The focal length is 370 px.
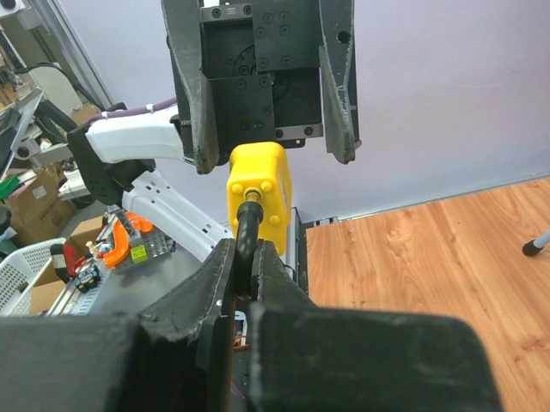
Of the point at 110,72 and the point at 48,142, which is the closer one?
the point at 110,72

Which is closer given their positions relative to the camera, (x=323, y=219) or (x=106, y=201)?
(x=106, y=201)

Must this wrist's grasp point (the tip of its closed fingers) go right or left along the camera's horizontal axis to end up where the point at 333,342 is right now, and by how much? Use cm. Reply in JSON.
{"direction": "right", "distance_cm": 1.9}

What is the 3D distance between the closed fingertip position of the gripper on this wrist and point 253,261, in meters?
0.032

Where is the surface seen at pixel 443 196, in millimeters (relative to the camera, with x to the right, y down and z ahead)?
(360, -20, 807)

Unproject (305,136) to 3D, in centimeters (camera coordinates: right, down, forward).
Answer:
(2.0, -4.7, 25.0)

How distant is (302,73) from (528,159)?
719mm

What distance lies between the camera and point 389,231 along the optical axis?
0.713 metres

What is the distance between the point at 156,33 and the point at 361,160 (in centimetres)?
47.1

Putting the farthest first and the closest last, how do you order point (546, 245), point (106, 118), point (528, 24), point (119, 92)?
1. point (119, 92)
2. point (528, 24)
3. point (546, 245)
4. point (106, 118)

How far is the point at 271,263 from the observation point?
11.1cm

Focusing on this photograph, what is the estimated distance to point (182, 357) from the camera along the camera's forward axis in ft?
0.155

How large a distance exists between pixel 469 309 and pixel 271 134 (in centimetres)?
44.9

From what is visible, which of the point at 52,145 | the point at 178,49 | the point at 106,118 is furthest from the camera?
the point at 52,145

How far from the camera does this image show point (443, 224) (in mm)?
686

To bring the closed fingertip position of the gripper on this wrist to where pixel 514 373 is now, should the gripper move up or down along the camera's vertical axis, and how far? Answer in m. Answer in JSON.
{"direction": "down", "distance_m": 0.184}

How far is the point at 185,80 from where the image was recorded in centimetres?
19.2

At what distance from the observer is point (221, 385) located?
7.5 cm

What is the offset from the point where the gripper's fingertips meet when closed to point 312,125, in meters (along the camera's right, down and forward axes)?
(0.039, -0.071, 0.101)

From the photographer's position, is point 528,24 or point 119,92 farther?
point 119,92

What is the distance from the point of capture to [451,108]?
713 mm

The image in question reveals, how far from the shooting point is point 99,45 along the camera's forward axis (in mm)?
668

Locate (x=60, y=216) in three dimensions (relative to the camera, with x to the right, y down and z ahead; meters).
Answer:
(-1.840, 0.092, 3.053)

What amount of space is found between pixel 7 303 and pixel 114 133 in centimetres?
104.9

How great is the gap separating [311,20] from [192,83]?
9.0cm

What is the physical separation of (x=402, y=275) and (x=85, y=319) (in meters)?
0.639

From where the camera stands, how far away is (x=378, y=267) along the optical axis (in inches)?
25.60
